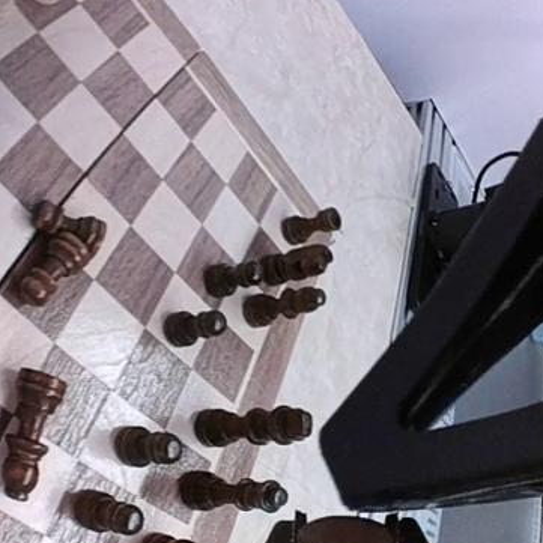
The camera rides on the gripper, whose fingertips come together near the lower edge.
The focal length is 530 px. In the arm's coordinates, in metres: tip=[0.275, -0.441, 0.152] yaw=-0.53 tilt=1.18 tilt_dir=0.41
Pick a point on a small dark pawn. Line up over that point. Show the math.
Small dark pawn: pixel (182, 328)
Spot straight below the gripper: (63, 501)
Offset right in the image ≈ 0.043 m
Offset up in the image ≈ 0.073 m
Image right, in the arm's axes = (cos(yaw), sin(yaw)) = (cos(-0.53), sin(-0.53)) = (0.863, -0.506)
Image up, in the arm's axes = (-sin(yaw), cos(yaw)) = (0.506, 0.863)
Move = offset right × image right + offset up × image up = 0.043 × (0.863, -0.506) + 0.073 × (0.506, 0.863) = (0.074, 0.041) m
New position = tip + move = (0.275, -0.441) + (0.074, 0.041) = (0.349, -0.400) m
Distance to move = √(0.074² + 0.041²) = 0.085 m
Lined up before the move (within 0.02 m)? 0.085 ≥ 0.02, so no
